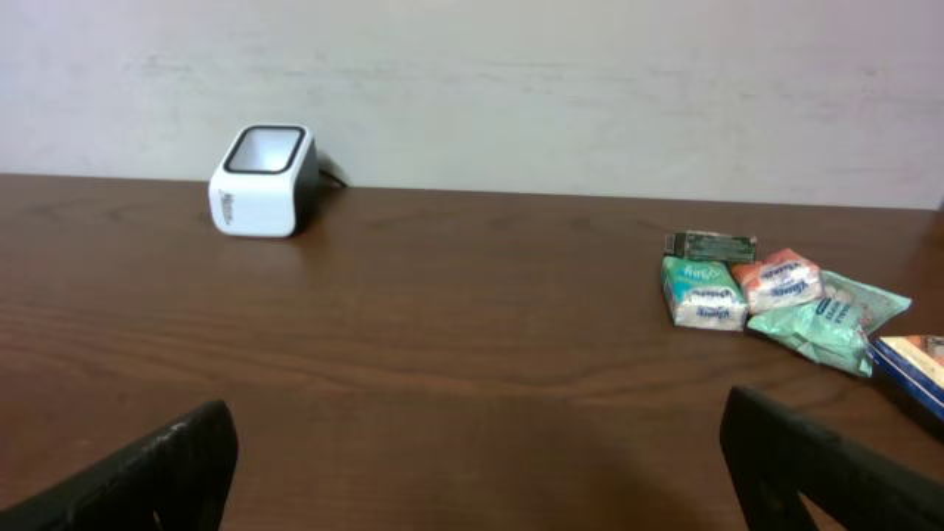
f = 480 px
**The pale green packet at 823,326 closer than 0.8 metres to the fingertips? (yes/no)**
Yes.

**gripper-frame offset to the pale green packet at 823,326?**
Right 0.260 metres, then down 0.115 metres, then forward 0.227 metres.

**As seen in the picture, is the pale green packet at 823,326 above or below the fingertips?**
Above.

